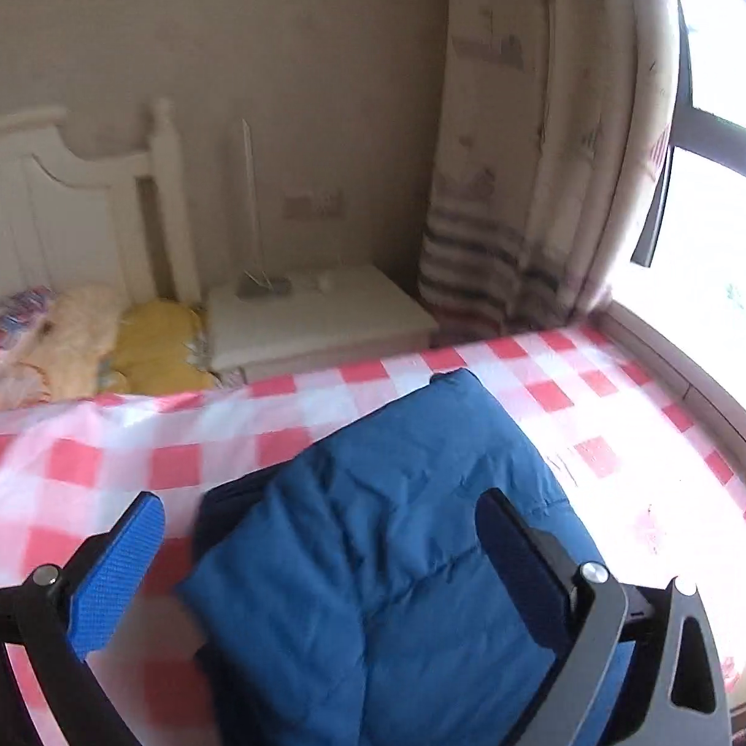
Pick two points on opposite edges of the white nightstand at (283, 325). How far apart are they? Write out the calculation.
Physical span ≈ 52.4 cm
Edges: (208, 337), (419, 305)
Span in the image = √((419 - 208)² + (337 - 305)²) = 213 px
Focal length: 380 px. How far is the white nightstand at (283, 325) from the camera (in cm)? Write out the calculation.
Depth = focal length · physical span / span in the image = 380 · 52.4 / 213 = 93.5 cm
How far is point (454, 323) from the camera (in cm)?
92.2
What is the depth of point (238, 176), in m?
0.899
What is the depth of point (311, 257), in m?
1.102
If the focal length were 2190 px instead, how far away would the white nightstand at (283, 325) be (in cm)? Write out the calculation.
Depth = focal length · physical span / span in the image = 2190 · 52.4 / 213 = 538.8 cm
